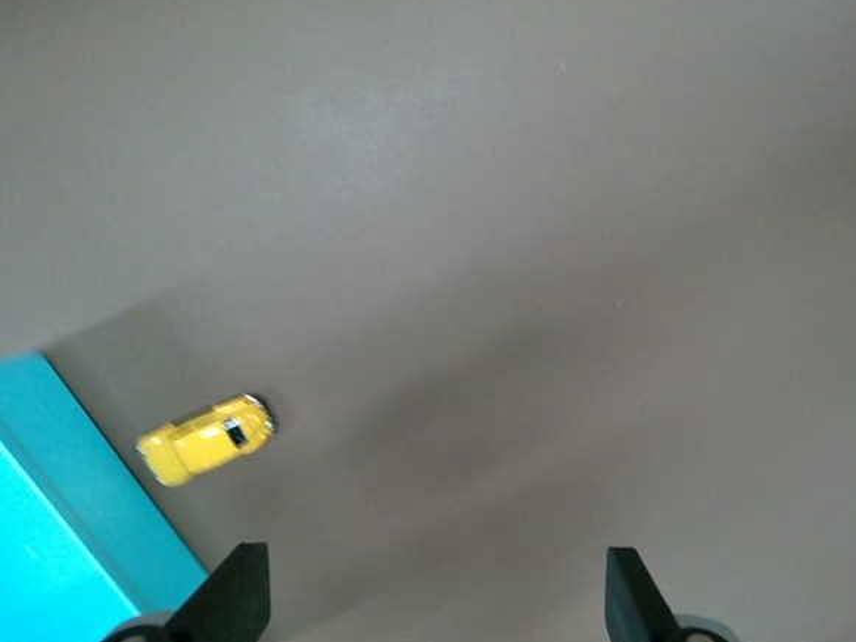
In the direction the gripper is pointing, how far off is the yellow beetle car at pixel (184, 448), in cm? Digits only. 29.4
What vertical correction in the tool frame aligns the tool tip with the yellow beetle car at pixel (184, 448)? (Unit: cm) 5.1 down
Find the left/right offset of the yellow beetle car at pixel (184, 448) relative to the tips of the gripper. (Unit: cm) 22.7 to the left
